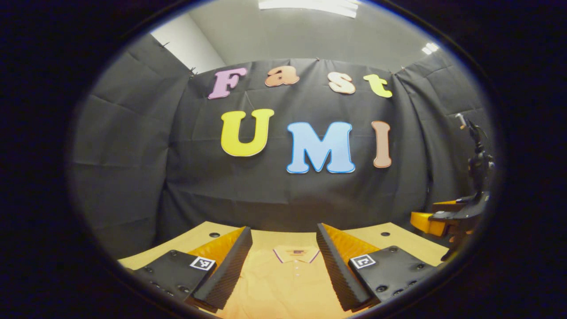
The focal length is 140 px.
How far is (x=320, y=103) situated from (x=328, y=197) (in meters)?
0.683

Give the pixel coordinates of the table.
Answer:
(398, 243)

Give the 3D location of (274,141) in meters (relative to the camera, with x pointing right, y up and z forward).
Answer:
(-0.057, 0.148, 0.837)

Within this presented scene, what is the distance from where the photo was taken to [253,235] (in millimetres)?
655

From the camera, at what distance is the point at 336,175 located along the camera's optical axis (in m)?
0.783

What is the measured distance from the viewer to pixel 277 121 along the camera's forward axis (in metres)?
0.853

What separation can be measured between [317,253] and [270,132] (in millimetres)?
778

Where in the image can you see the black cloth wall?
(133, 155)

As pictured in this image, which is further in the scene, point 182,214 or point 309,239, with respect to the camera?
point 182,214

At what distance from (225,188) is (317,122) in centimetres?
74.4

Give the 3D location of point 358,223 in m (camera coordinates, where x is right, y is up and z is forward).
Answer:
(0.472, -0.429, 0.733)

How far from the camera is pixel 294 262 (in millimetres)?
414

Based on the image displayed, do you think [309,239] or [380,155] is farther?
[380,155]

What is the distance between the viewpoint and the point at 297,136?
2.727ft

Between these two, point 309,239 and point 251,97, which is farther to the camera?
point 251,97

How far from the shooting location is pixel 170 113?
2.828ft

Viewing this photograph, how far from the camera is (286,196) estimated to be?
784 mm

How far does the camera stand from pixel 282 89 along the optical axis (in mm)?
885

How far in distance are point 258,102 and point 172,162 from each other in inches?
33.16
